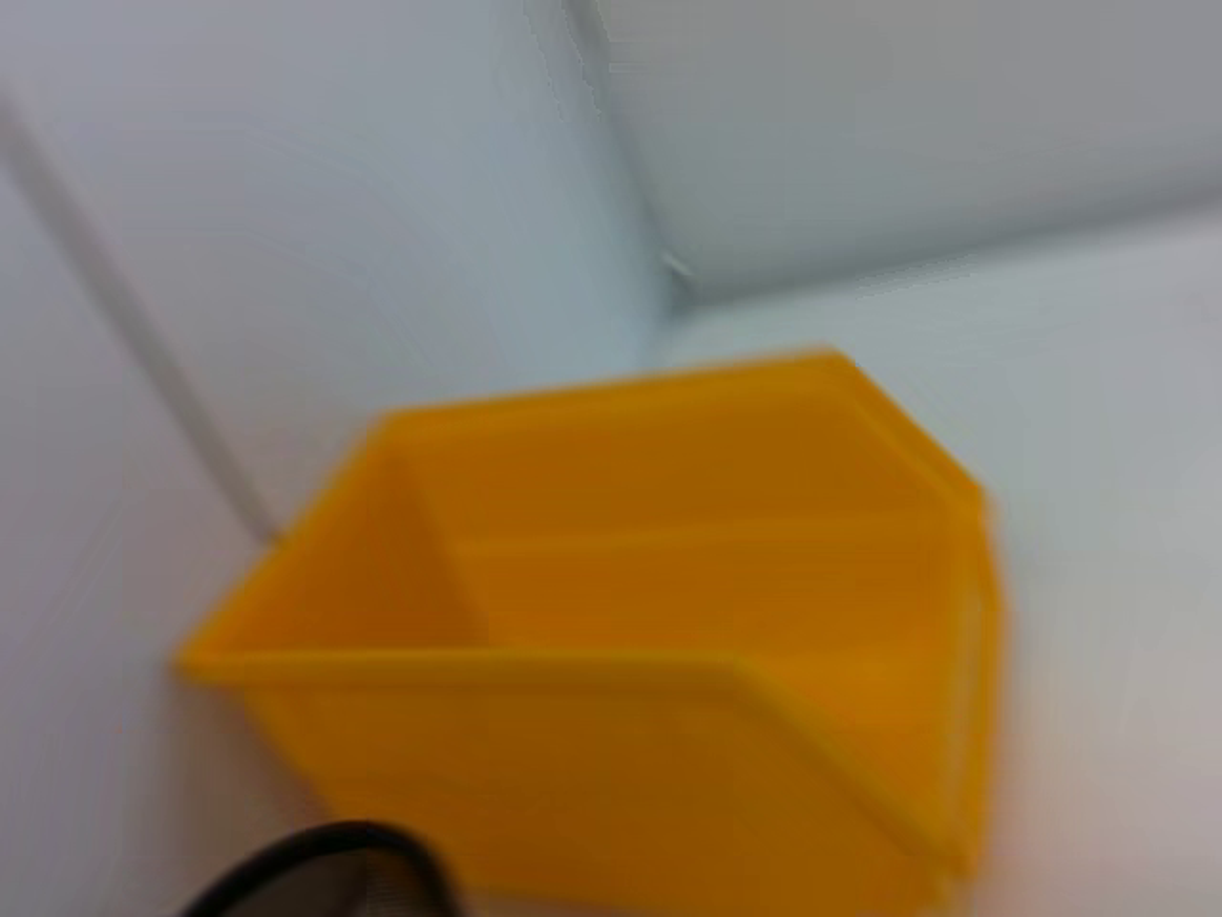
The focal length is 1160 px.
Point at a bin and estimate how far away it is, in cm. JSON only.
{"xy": [634, 702], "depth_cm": 29.4}
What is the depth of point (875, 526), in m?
0.39
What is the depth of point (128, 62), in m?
0.37
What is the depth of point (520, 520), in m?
0.45
